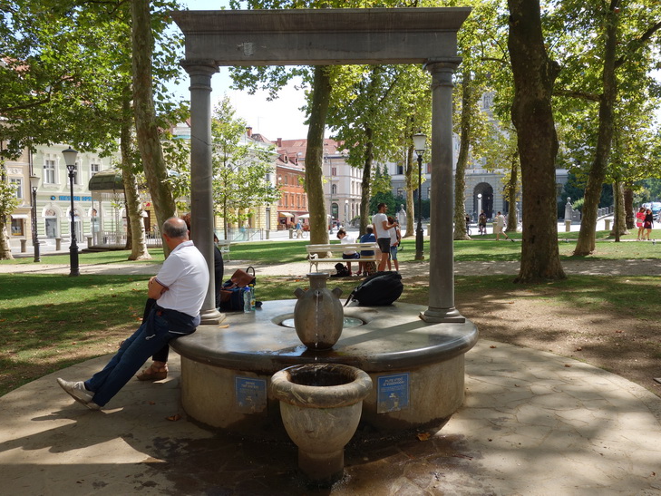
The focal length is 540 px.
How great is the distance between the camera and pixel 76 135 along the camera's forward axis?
62.6 ft

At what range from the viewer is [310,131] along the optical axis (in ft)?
65.1

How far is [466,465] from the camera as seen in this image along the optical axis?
384cm

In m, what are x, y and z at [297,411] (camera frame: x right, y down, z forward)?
(-0.21, 1.03, 3.38)

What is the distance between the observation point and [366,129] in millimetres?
25526

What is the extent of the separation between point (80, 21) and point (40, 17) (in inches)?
214

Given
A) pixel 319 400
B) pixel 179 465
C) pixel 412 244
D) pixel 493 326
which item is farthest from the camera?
pixel 412 244

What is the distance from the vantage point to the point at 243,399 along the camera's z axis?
4.31m

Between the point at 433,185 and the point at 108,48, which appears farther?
the point at 108,48

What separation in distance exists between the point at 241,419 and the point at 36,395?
2.51 metres

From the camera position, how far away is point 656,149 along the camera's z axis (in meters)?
27.0

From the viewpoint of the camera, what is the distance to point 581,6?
15.3 metres

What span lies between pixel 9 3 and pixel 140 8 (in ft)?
36.0

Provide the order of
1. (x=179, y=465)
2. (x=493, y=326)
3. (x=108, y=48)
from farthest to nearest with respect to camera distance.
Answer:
(x=108, y=48)
(x=493, y=326)
(x=179, y=465)

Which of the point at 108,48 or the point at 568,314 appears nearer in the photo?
the point at 568,314

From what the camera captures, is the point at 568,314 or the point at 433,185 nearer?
the point at 433,185

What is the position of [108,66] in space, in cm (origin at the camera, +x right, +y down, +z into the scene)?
(-789, -644, 1891)

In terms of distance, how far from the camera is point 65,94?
60.2 ft

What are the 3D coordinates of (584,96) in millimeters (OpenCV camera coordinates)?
(8358, -4986, 17741)

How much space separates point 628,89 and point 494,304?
1172 centimetres

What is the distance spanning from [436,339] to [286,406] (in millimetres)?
1879

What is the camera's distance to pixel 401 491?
3.48m

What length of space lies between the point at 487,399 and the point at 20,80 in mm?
19722
